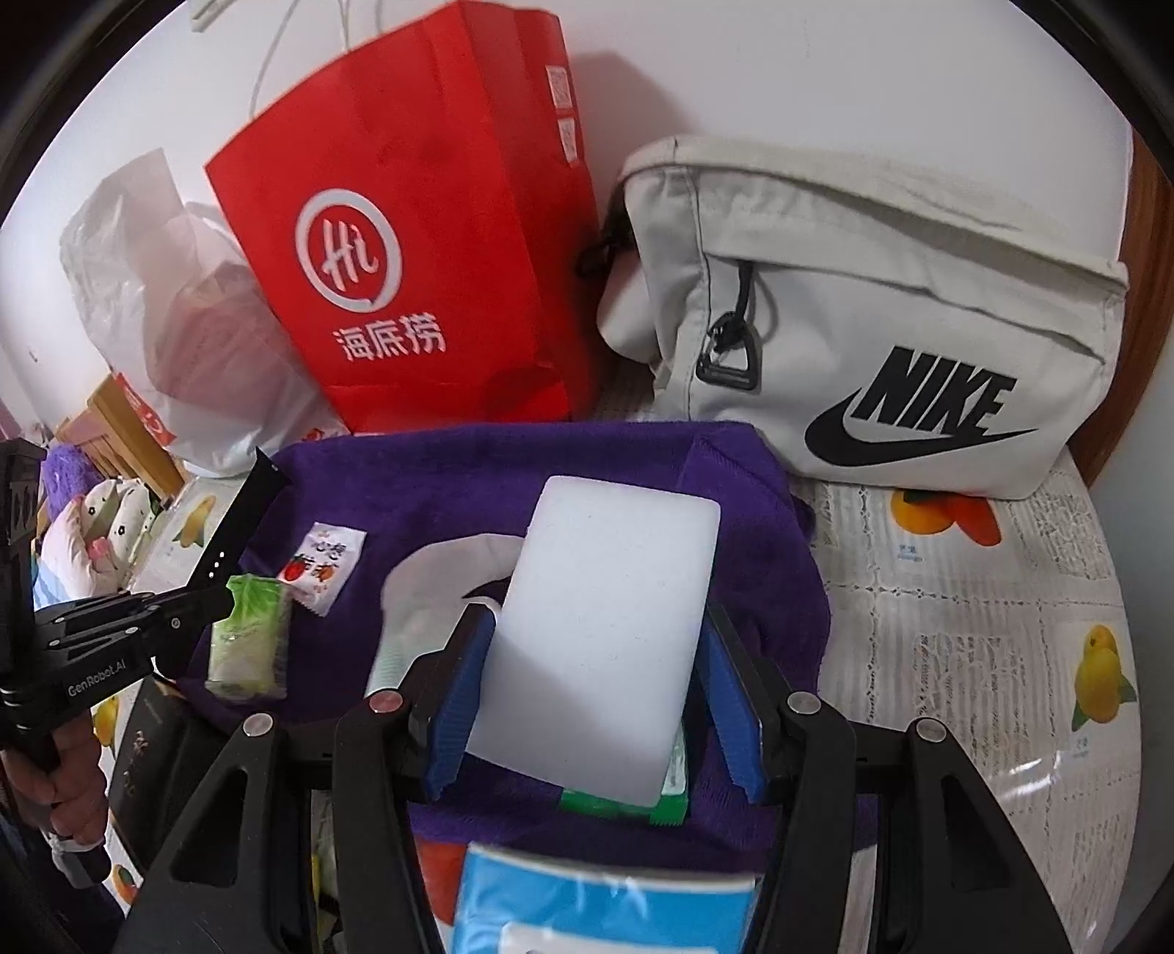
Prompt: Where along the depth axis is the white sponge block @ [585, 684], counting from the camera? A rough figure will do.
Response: 0.10 m

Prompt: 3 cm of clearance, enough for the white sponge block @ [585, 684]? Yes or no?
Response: No

